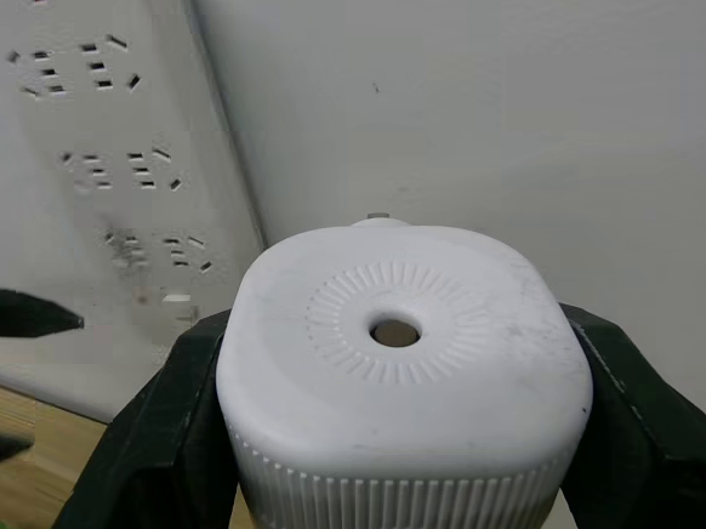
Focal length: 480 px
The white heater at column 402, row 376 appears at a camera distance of 6.6 centimetres.
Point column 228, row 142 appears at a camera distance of 19.6 centimetres.
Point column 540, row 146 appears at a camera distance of 17.7 centimetres.
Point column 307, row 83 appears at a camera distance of 19.6 centimetres.
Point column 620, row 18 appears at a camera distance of 14.8 centimetres.
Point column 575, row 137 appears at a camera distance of 17.1 centimetres.
